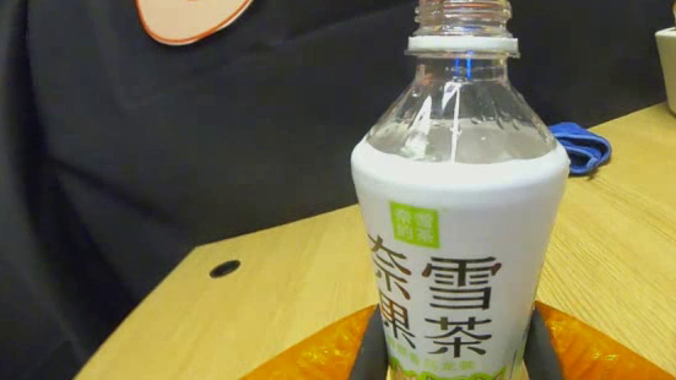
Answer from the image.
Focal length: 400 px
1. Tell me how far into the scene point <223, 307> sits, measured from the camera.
Point <223, 307> appears at a camera distance of 454 mm.
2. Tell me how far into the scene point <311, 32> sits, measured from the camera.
Point <311, 32> appears at a camera distance of 533 mm.
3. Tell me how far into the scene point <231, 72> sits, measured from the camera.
Point <231, 72> appears at a camera distance of 581 mm.
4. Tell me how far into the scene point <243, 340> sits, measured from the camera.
Point <243, 340> appears at a camera distance of 370 mm.
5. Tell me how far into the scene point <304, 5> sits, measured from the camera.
Point <304, 5> appears at a camera distance of 516 mm.
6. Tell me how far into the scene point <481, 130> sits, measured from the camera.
Point <481, 130> appears at a camera distance of 78 mm.
